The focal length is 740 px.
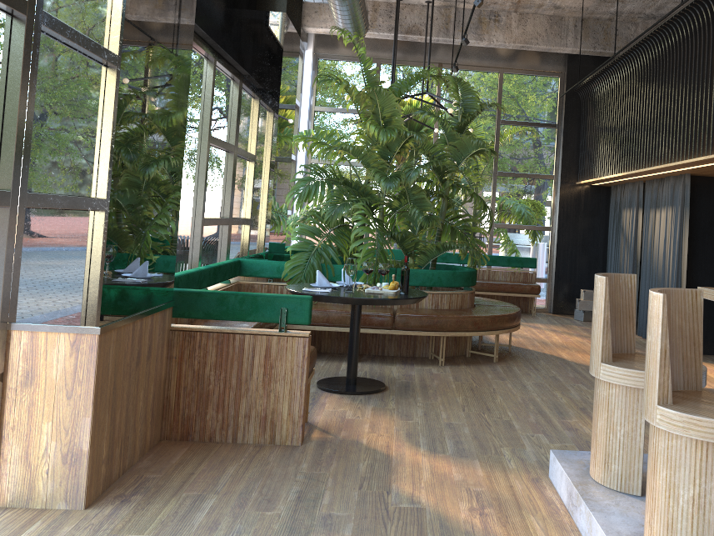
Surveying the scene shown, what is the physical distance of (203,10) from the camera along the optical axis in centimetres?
550

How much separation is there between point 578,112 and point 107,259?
9.13 meters

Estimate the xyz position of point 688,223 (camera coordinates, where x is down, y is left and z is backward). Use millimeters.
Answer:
(-466, -3636, -7764)

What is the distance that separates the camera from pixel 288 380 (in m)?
4.40

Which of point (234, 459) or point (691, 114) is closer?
point (234, 459)

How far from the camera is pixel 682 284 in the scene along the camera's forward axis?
7852mm

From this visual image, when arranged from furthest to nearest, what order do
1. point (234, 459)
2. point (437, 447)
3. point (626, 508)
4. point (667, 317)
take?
point (437, 447), point (234, 459), point (626, 508), point (667, 317)

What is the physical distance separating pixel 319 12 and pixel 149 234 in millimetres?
7470

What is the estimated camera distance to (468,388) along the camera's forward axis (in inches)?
237

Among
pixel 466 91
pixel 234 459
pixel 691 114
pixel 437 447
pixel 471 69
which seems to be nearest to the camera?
pixel 234 459

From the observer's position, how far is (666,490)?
104 inches

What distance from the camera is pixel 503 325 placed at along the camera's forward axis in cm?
707

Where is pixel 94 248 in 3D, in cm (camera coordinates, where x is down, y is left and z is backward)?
(-9, 113, -338)

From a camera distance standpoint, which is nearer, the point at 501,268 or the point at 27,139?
the point at 27,139

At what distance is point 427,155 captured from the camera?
26.2 feet

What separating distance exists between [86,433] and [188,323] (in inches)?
87.6

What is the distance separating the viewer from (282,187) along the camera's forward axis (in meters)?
7.90

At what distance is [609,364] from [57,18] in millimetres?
2914

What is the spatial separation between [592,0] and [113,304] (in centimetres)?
817

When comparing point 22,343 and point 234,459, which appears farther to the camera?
point 234,459

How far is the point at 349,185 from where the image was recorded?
790 cm

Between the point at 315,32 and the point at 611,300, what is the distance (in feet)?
26.8

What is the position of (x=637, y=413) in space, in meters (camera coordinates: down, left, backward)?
(0.66, -1.27, -3.31)
